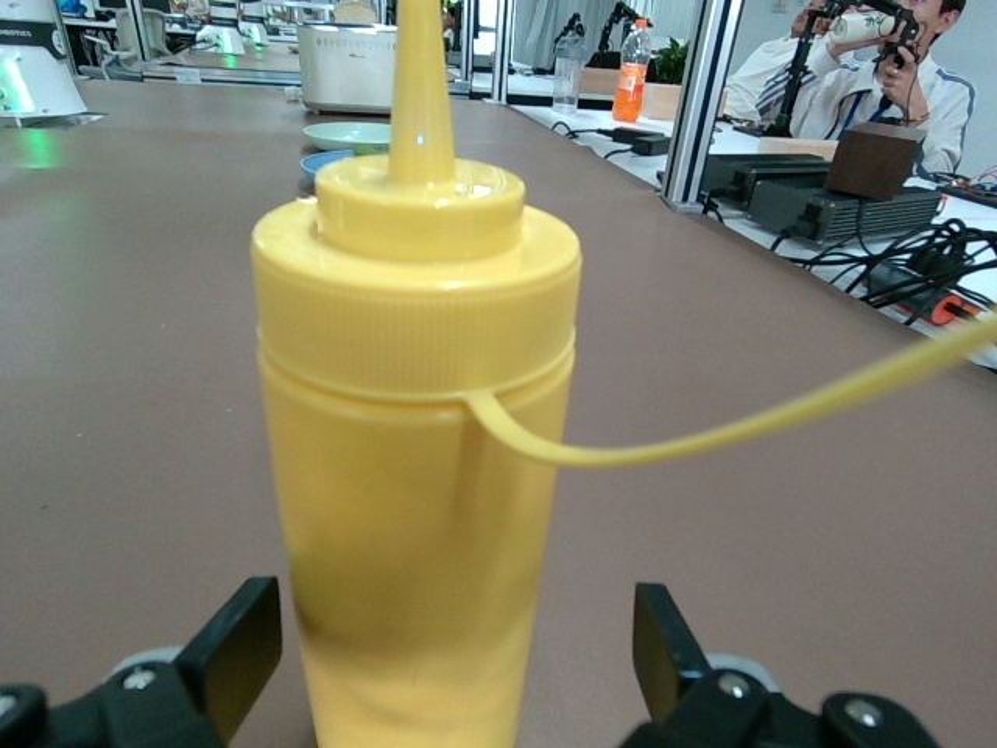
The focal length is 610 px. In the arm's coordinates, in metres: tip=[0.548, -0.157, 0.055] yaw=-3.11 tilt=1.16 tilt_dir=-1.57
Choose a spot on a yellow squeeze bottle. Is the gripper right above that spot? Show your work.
Yellow squeeze bottle: pixel (413, 292)
Going straight down, the gripper lands at: (462, 596)
Gap right in the picture: about -0.009 m
Gap up in the picture: about -0.027 m (measured parallel to the ground, though from here the point appears above the landing spot)
Picture right, in the arm's axes = (cos(yaw), sin(yaw)) = (cos(-3.11), sin(-3.11)) = (-1.000, -0.032)
Picture up, in the arm's axes = (-sin(yaw), cos(yaw)) = (0.032, -1.000)
Move = gap right * picture right + gap up * picture up = -0.009 * (-1.000, -0.032) + (-0.027) * (0.032, -1.000) = (0.008, 0.027) m
Goal = tip + move = (0.548, -0.157) + (0.008, 0.027) = (0.556, -0.130) m
Distance to move = sqrt(0.008^2 + 0.027^2) = 0.028 m
Lined up (within 0.02 m)? 0.028 >= 0.02, so no
